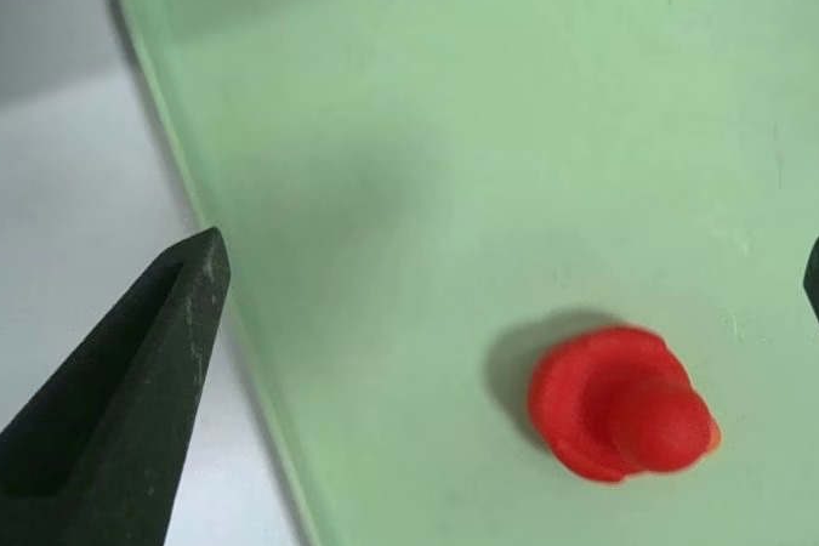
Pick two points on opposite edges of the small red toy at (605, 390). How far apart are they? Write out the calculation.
Physical span ~ 4.2 cm
Edge pixels: (573, 338), (654, 471)
Span in pixels = sqrt((654 - 573)**2 + (471 - 338)**2) = 156 px
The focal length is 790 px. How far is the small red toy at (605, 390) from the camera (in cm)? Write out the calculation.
Distance from the camera = focal length * physical span / span in pixels = 790 * 4.2 / 156 = 21.3 cm
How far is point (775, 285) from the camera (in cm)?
25.0
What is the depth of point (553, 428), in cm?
22.4
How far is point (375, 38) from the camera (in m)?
0.23
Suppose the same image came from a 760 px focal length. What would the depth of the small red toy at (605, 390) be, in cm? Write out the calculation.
Distance from the camera = focal length * physical span / span in pixels = 760 * 4.2 / 156 = 20.5 cm
